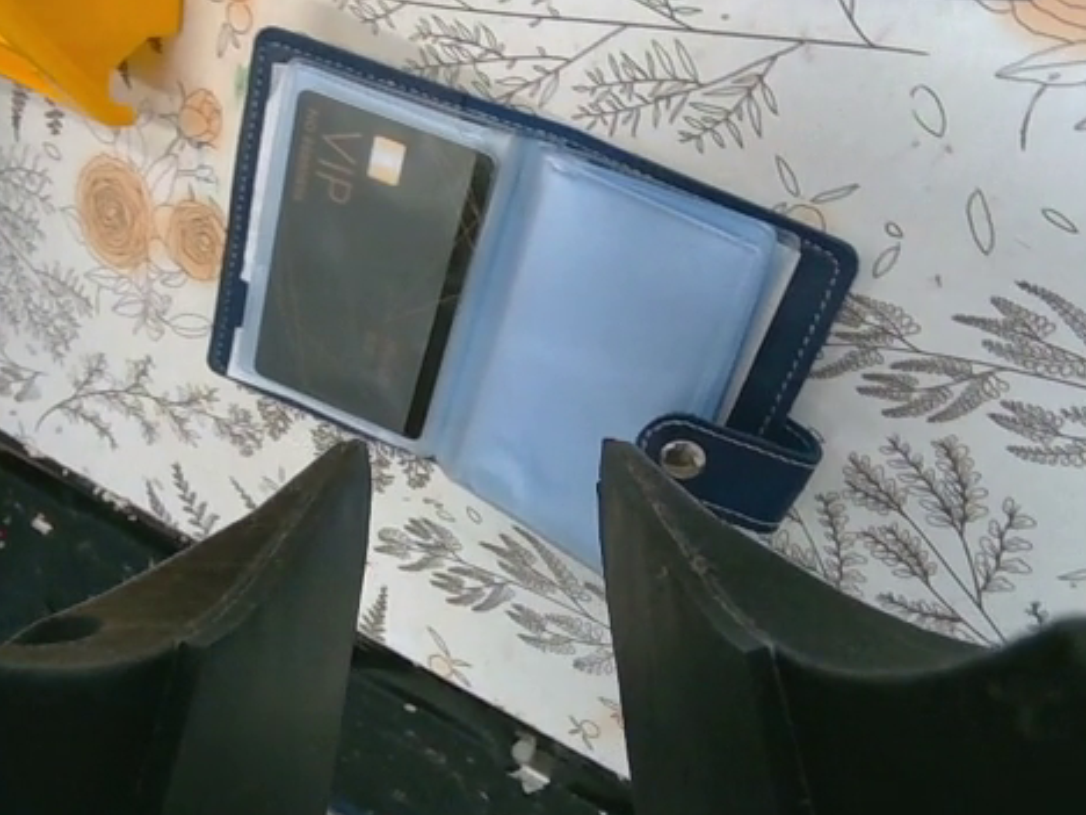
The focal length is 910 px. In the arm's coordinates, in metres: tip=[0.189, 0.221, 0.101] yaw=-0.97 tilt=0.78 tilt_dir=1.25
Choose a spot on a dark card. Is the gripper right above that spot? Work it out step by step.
Dark card: at (384, 200)
Where the gripper would land: (653, 355)
Error right in the picture ≈ -0.068 m
Error up in the picture ≈ 0.033 m
Picture right, in the arm's axes = (cos(yaw), sin(yaw)) = (cos(-0.97), sin(-0.97)) = (0.565, -0.825)
Picture up, in the arm's axes = (-sin(yaw), cos(yaw)) = (0.825, 0.565)
Move = error right × picture right + error up × picture up = -0.068 × (0.565, -0.825) + 0.033 × (0.825, 0.565) = (-0.011, 0.075) m
Goal = tip + move = (0.189, 0.221) + (-0.011, 0.075) = (0.178, 0.296) m
Length of the move = √((-0.011)² + 0.075²) = 0.076 m
Lined up (within 0.02 m)? 0.076 ≥ 0.02, so no
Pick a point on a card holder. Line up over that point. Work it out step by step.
Card holder: at (611, 263)
Where the gripper would land: (653, 355)
Error right in the picture ≈ -0.011 m
Error up in the picture ≈ 0.021 m
Picture right, in the arm's axes = (cos(yaw), sin(yaw)) = (cos(-0.97), sin(-0.97)) = (0.565, -0.825)
Picture up, in the arm's axes = (-sin(yaw), cos(yaw)) = (0.825, 0.565)
Move = error right × picture right + error up × picture up = -0.011 × (0.565, -0.825) + 0.021 × (0.825, 0.565) = (0.011, 0.021) m
Goal = tip + move = (0.189, 0.221) + (0.011, 0.021) = (0.200, 0.242) m
Length of the move = √(0.011² + 0.021²) = 0.024 m
Lined up before the move (within 0.02 m)? 0.024 ≥ 0.02, so no
